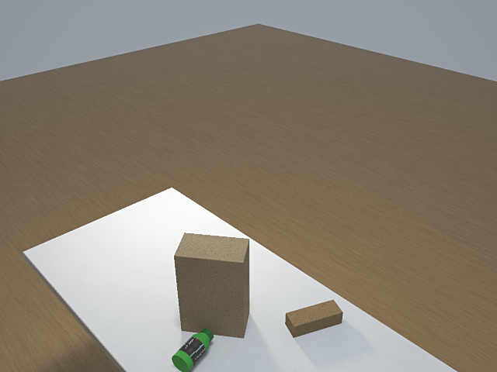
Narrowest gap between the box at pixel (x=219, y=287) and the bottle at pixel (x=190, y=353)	0.5 inches
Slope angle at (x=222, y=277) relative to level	90°
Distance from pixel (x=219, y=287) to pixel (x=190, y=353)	5.8 inches
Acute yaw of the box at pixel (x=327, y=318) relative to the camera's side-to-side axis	21°
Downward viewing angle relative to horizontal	31°
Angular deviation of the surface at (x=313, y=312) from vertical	90°
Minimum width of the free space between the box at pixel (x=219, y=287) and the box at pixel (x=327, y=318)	3.4 inches
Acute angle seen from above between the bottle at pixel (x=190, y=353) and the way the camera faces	33°
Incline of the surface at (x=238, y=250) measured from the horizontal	0°
